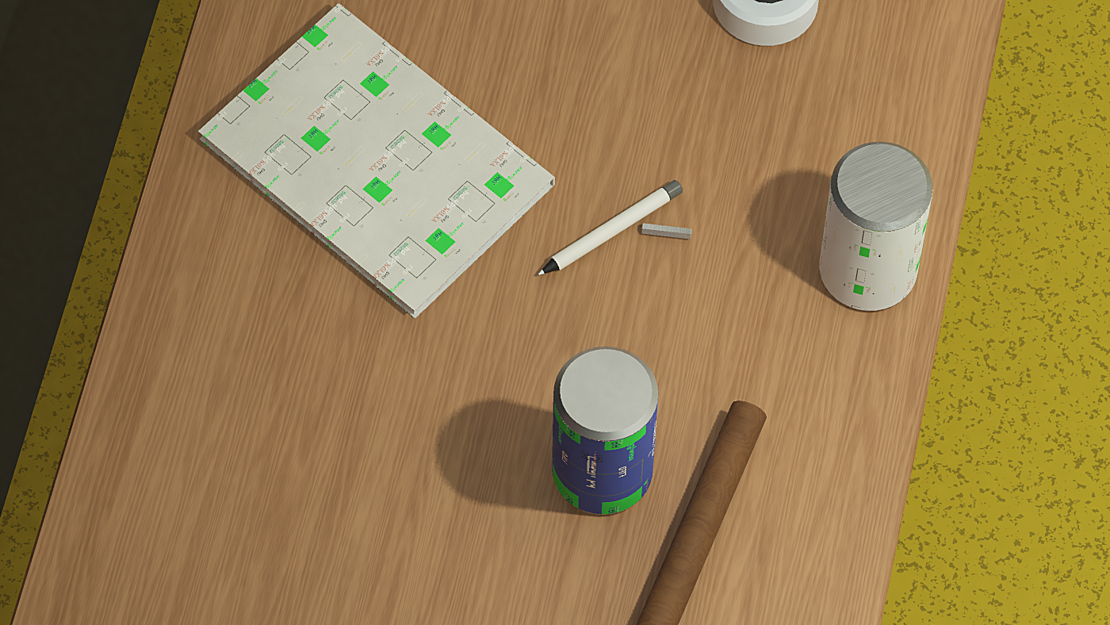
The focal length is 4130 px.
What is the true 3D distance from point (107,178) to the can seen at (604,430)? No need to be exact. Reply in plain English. Looks like 1.0m.
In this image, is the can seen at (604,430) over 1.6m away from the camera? Yes.
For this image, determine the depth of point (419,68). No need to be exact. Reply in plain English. Close to 2.8m.
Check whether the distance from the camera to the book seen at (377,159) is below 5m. Yes.
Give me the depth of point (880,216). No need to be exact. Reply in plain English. The depth is 2.7m.
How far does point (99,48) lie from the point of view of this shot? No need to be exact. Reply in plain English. Estimated at 3.4m.
